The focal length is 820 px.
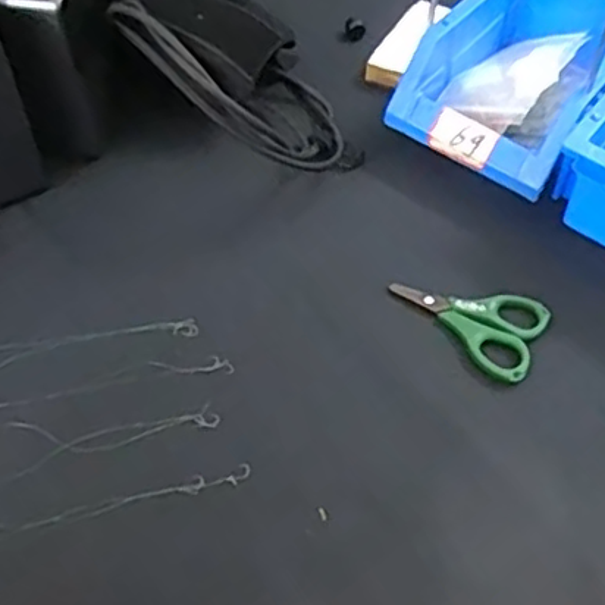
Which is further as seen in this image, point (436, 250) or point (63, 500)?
point (436, 250)

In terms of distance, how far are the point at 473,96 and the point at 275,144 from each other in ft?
0.533

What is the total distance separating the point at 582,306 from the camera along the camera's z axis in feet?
1.636

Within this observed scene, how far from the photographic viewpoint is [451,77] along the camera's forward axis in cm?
59.0

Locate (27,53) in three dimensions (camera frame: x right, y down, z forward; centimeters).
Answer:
(-16.2, -14.9, 49.7)

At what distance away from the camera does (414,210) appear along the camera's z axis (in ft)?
1.786

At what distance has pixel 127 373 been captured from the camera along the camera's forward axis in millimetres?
481

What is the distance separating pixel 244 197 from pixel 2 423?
20.2 centimetres

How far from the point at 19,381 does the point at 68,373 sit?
2.5 cm

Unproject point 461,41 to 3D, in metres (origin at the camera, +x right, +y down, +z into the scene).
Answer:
(0.117, -0.193, 0.579)

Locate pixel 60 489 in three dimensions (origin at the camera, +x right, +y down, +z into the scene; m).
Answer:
(-0.120, 0.093, 0.442)

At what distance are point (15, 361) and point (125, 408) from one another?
72 millimetres

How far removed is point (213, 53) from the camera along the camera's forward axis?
0.539 meters

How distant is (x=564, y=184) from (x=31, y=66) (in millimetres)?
349

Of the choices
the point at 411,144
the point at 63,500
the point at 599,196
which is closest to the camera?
the point at 63,500

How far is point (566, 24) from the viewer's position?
62.8cm

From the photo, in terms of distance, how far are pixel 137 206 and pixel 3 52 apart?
0.126m

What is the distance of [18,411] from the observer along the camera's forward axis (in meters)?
0.469

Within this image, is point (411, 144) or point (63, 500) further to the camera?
point (411, 144)

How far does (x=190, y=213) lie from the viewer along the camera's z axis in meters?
0.547

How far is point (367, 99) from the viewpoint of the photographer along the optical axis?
2.069ft

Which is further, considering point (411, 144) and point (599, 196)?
point (411, 144)

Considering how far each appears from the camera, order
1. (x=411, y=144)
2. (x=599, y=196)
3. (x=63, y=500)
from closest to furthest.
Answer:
(x=63, y=500) < (x=599, y=196) < (x=411, y=144)
